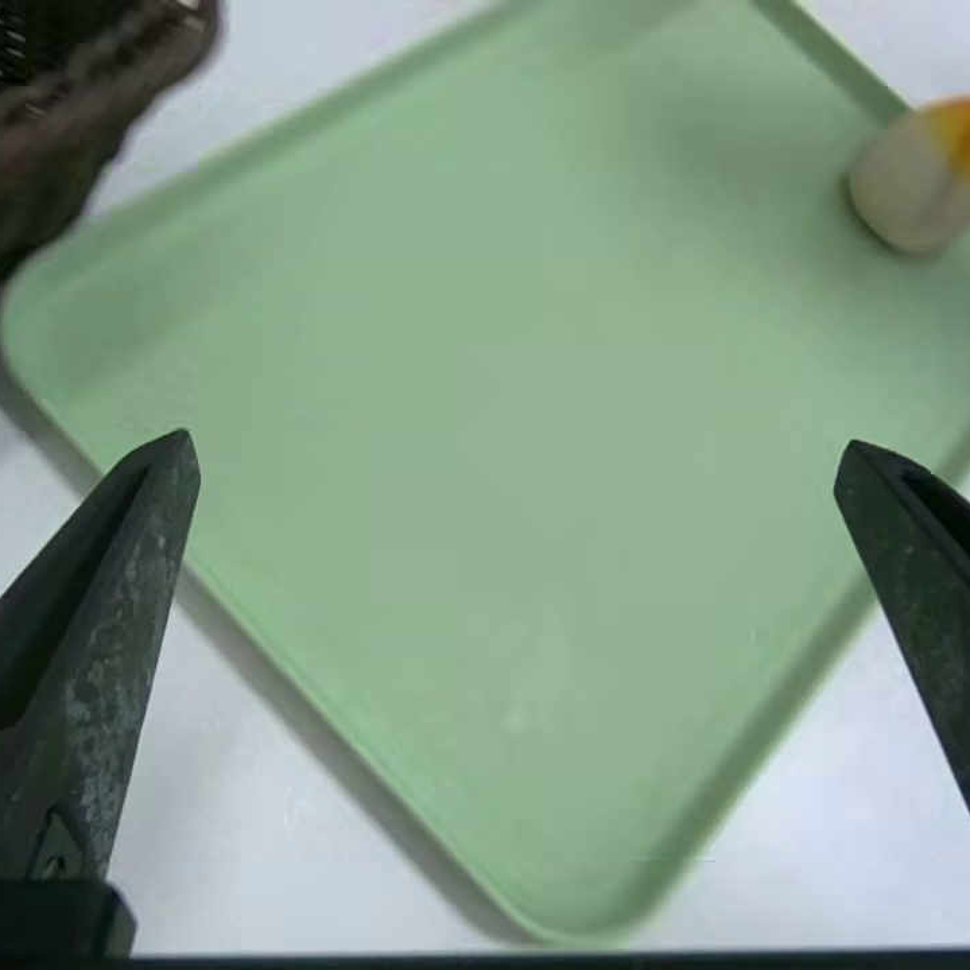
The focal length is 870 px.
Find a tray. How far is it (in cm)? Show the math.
Pixel: (472, 404)
Opposite edges: (330, 96), (841, 645)
Apparent size = sqrt((841 - 330)**2 + (645 - 96)**2) = 750 px
Actual size ~ 27.1 cm
Depth = focal length * actual size / apparent size = 870 * 27.1 / 750 = 31.4 cm
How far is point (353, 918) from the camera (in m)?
0.235
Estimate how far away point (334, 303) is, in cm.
29.9
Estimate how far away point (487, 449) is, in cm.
29.4
